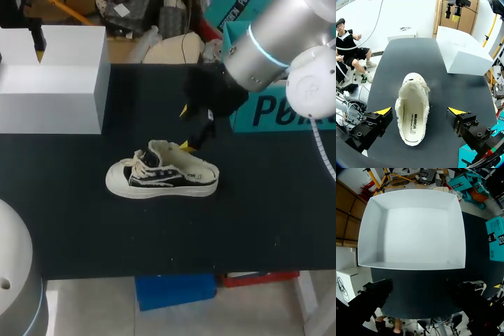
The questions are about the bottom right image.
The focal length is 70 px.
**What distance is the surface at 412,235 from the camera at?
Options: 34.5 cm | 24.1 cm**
34.5 cm

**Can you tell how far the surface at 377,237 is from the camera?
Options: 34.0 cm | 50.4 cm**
34.0 cm

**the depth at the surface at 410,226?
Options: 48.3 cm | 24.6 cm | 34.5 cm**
34.5 cm

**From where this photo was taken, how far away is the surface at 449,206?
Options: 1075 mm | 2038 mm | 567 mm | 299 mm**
299 mm

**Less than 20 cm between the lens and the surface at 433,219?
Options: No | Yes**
No

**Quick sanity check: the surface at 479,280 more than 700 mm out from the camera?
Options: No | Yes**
No

